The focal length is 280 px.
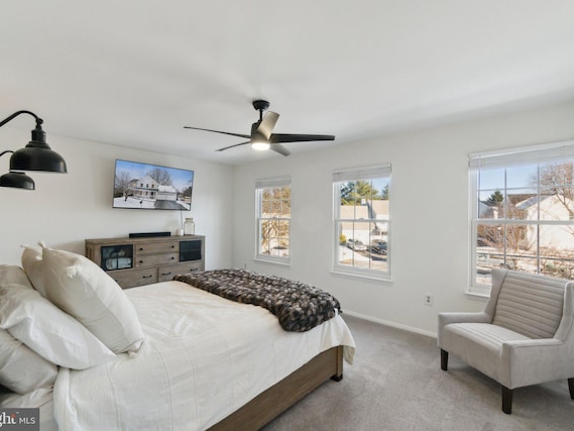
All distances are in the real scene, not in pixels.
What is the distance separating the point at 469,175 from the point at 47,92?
4168 mm

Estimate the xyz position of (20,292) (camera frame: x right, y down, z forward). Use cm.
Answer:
(-126, 36, 137)

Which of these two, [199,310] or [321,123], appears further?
[321,123]

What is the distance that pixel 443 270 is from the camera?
10.5 ft

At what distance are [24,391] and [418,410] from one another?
7.46ft

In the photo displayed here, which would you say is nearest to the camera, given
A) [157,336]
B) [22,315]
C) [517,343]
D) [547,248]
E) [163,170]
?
[22,315]

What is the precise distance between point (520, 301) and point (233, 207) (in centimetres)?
472

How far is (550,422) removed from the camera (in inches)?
73.5

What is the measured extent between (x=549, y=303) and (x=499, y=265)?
713 millimetres

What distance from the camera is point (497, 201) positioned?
2958 millimetres

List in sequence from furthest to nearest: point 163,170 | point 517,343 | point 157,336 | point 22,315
point 163,170 > point 517,343 > point 157,336 > point 22,315

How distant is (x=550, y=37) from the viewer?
166cm

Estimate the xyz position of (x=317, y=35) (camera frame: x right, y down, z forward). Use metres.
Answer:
(0.18, -1.07, 1.68)

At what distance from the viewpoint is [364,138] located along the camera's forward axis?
152 inches

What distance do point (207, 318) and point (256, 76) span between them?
5.88 feet

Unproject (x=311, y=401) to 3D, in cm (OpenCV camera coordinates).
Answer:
(18, 139, 211)

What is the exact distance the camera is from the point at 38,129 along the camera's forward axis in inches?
56.9

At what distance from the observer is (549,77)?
2119mm

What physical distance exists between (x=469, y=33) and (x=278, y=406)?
2.62m

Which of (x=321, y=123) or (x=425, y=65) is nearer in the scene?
(x=425, y=65)

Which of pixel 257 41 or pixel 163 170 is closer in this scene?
pixel 257 41

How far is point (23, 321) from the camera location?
1127mm

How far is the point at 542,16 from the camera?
4.90 ft
